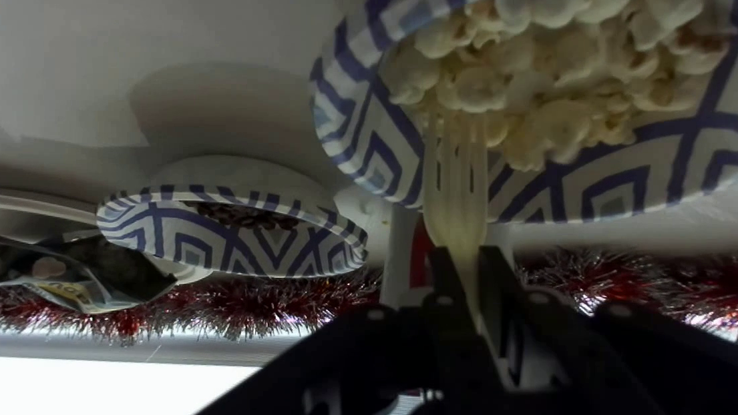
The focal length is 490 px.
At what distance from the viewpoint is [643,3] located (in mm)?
130

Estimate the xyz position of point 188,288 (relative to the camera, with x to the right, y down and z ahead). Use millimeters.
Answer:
(-197, 89, 538)

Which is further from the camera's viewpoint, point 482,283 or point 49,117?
point 49,117

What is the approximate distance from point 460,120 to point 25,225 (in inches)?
11.80

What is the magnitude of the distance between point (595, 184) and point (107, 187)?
0.926 ft

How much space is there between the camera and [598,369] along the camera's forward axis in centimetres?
9.0

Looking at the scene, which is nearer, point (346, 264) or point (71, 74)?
point (71, 74)

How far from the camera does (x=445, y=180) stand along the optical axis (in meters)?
0.174

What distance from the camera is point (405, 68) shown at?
156 millimetres

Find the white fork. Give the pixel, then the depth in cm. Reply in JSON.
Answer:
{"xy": [457, 206], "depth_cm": 17.1}

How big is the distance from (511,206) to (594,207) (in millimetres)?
34

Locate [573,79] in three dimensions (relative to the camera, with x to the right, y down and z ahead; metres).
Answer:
(0.068, -0.043, 0.163)

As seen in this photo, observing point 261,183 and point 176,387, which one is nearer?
point 261,183

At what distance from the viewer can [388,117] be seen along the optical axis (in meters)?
0.178

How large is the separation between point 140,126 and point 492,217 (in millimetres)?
171

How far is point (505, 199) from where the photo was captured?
0.698 ft

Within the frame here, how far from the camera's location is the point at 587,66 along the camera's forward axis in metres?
0.152

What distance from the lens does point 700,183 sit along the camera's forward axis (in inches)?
6.64
